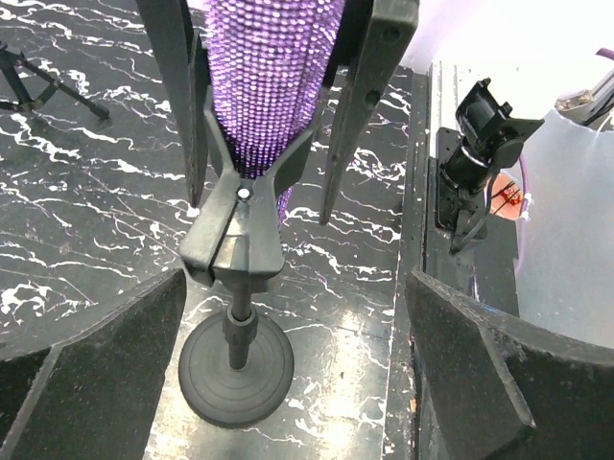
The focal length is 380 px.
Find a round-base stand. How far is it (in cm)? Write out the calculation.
Position in the image: (226, 397)
Endpoints: (178, 368), (292, 374)
Size in the image = sqrt((292 - 178)^2 + (374 - 368)^2) = 114 px
Real size ≈ 10.7 cm
Distance from the camera = focal length * real size / size in the image = 380 * 10.7 / 114 = 35.7 cm
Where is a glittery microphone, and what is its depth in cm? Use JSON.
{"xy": [270, 47], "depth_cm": 10.5}
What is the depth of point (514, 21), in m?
0.62
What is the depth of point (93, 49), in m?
0.58
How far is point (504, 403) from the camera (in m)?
0.08
